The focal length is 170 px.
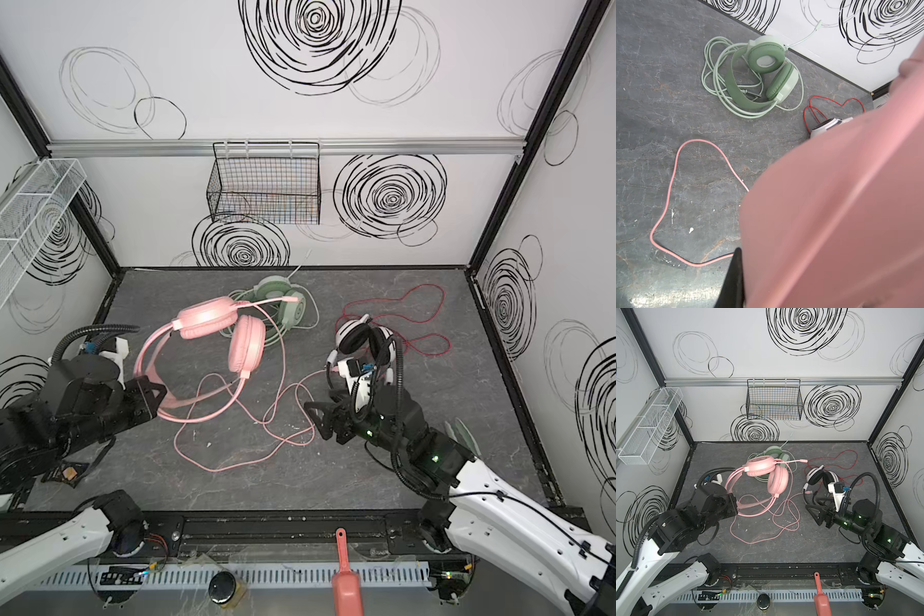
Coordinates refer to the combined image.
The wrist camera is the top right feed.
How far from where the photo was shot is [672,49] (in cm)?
39.3

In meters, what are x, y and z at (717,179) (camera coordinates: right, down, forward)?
(-0.121, 0.054, 0.374)

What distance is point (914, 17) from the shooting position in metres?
0.611

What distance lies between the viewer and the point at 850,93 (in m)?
0.781

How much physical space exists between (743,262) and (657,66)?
1.450 ft

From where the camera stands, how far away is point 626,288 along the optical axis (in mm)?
247

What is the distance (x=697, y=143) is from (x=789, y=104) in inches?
12.53

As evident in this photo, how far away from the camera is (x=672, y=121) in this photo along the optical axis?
0.351 meters

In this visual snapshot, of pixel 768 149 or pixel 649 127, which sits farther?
pixel 768 149

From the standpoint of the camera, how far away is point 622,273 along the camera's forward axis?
248 millimetres

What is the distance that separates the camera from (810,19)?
59.4cm

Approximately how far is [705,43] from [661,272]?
50.5 cm

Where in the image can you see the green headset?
(769, 69)

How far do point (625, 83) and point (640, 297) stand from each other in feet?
1.215

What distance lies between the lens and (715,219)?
35.2 centimetres

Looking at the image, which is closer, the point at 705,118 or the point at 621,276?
the point at 621,276

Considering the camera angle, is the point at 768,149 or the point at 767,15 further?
the point at 767,15

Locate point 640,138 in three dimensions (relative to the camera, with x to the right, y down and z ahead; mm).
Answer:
(-256, -30, 310)
